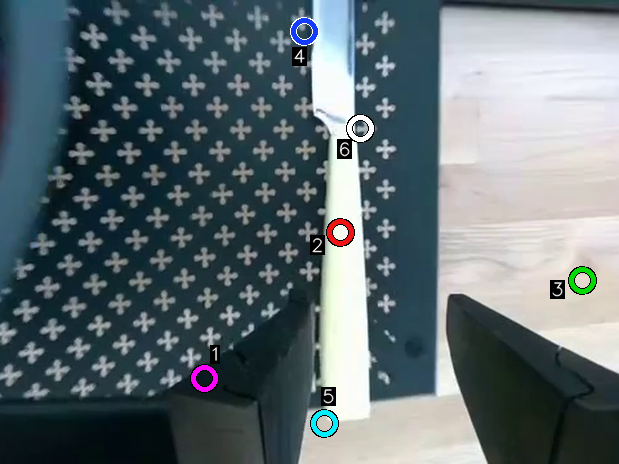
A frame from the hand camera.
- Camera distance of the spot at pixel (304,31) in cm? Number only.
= 15.6
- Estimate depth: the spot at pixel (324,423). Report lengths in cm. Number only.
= 32.7
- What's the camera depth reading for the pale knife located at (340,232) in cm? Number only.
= 15.9
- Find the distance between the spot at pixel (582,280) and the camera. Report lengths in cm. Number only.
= 33.4
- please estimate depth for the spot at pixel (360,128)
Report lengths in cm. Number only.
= 16.3
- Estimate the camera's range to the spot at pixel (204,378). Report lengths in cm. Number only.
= 6.5
